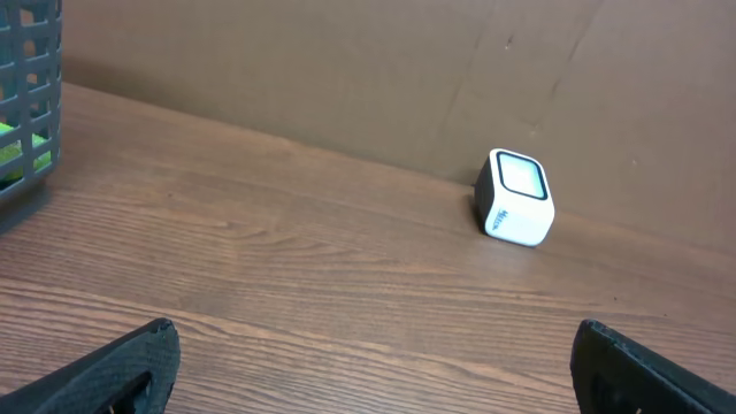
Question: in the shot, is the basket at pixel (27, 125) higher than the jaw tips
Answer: yes

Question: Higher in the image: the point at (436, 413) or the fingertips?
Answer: the fingertips

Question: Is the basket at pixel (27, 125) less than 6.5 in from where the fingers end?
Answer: no

